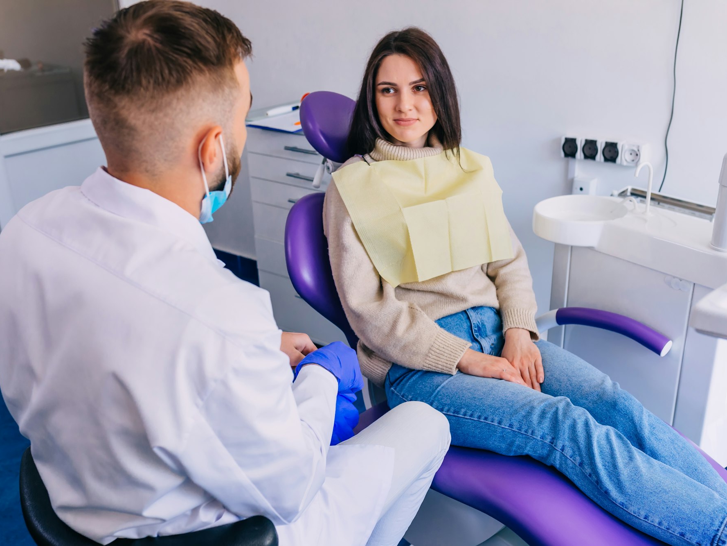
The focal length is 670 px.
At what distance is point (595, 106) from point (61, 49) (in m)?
2.13

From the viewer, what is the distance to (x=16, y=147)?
2700 mm

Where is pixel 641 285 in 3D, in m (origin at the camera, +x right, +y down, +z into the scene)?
(0.68, 0.03, 1.62)

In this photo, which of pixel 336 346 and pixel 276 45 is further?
pixel 276 45

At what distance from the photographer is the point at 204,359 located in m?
0.77

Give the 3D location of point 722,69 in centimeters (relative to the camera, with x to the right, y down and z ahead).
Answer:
(94, -54, 174)

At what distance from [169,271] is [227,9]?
239 cm

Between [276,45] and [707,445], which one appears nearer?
[707,445]

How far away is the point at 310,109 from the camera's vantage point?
161 cm

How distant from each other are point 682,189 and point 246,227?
1983mm

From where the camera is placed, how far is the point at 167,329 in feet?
2.53

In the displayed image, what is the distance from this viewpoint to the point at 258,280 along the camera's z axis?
3.17 m

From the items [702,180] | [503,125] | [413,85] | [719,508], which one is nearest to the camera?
[719,508]

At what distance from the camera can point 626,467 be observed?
3.76ft

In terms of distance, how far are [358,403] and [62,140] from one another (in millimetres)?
1683

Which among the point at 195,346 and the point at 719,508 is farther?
the point at 719,508

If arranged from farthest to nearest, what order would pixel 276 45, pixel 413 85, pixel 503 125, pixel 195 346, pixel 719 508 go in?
pixel 276 45, pixel 503 125, pixel 413 85, pixel 719 508, pixel 195 346

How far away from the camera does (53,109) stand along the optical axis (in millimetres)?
2826

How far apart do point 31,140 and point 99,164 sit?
0.35 meters

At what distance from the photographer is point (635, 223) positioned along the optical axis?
1.63 metres

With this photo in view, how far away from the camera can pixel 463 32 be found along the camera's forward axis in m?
2.20

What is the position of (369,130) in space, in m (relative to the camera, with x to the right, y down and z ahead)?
(0.01, -0.33, 1.58)

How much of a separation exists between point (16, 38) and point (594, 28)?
2.15m
